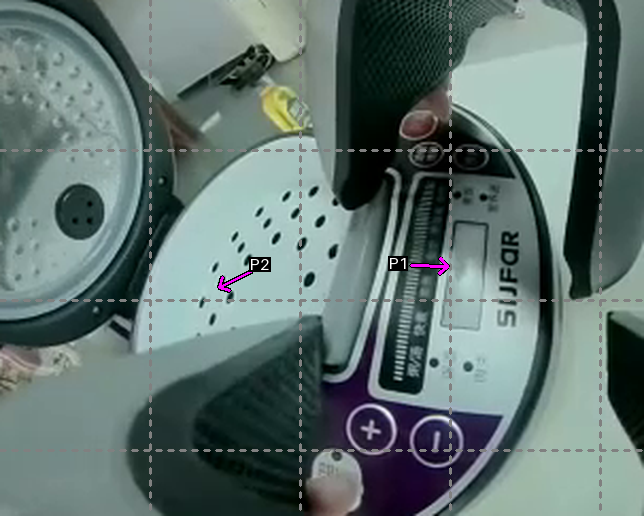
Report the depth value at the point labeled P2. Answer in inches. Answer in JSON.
{"estimate_in": 12.5}

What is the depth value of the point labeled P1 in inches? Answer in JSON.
{"estimate_in": 4.3}

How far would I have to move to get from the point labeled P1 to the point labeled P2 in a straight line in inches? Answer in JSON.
{"estimate_in": 9.8}

